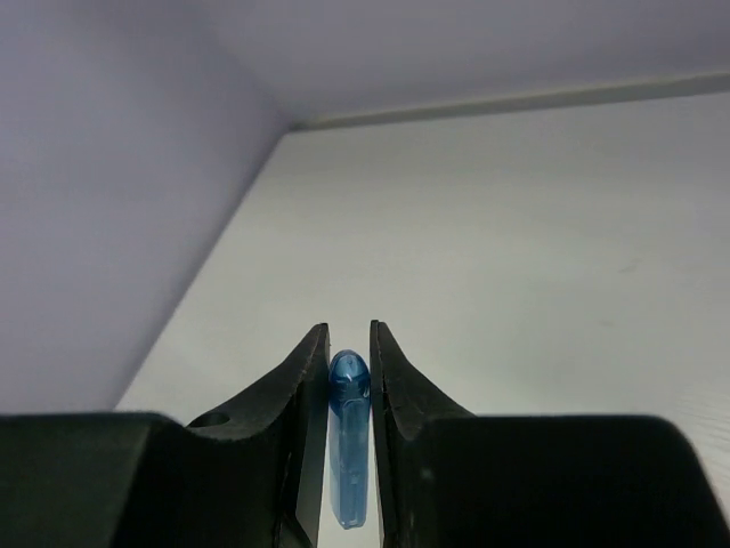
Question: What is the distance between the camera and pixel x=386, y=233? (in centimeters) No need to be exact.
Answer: It's about 56cm away.

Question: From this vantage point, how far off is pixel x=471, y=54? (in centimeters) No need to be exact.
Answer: Looks like 55cm.

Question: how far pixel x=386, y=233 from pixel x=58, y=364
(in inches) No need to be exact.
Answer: Roughly 21in.

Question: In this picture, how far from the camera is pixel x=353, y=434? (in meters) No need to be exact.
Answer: I'd estimate 0.14m.

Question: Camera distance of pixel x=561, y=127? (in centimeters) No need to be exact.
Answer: About 48cm.

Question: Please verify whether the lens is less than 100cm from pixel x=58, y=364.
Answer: Yes

